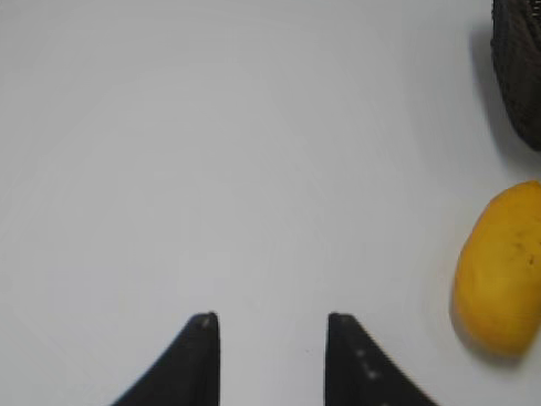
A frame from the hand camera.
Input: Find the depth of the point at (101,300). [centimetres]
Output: about 36.3 cm
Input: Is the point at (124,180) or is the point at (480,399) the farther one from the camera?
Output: the point at (124,180)
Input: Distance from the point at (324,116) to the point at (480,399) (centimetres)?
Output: about 25.2 cm
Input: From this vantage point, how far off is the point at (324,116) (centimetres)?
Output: about 46.9 cm
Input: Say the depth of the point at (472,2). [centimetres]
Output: about 57.3 cm
